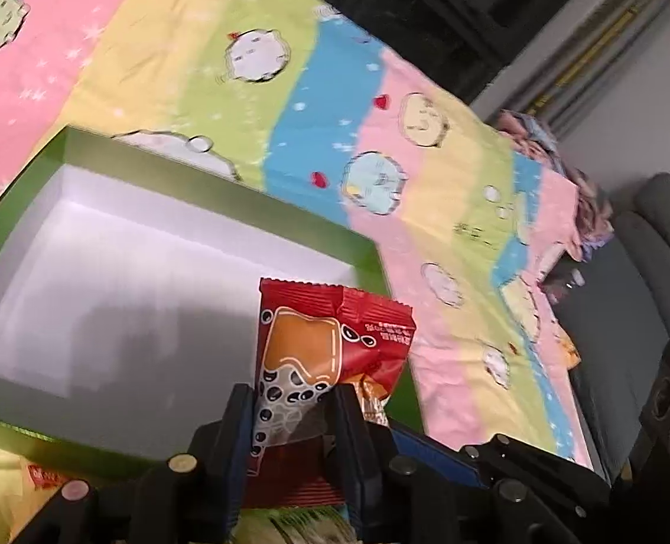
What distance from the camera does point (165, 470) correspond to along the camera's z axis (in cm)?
6.5

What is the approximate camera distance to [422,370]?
0.353 m

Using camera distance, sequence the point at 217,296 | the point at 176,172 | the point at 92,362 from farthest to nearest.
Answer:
the point at 217,296
the point at 176,172
the point at 92,362

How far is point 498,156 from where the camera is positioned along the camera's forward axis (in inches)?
24.69

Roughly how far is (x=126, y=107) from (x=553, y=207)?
0.822 m

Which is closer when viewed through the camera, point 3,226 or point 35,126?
point 3,226

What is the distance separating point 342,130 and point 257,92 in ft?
0.424

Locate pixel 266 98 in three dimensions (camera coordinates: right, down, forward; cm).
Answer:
(-7.8, -21.3, 40.0)

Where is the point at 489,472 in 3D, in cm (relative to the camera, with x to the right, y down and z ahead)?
(6.6, 8.0, 12.3)

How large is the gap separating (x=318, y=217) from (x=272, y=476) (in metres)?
0.211

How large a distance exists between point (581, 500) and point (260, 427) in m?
0.141

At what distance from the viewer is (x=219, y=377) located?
0.732 feet

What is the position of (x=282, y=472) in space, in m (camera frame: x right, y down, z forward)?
(-0.016, 0.065, 0.104)

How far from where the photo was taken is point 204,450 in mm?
77

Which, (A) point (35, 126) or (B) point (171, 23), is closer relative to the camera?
(A) point (35, 126)

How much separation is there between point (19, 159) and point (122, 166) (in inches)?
4.75

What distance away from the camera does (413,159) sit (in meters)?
0.539

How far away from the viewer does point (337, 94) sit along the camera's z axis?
1.466 ft

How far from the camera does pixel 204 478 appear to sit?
6.7cm

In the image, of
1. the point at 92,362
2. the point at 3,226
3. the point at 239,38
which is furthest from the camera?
the point at 239,38

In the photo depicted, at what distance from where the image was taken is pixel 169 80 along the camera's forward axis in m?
0.329

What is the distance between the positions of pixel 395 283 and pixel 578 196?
0.635 metres
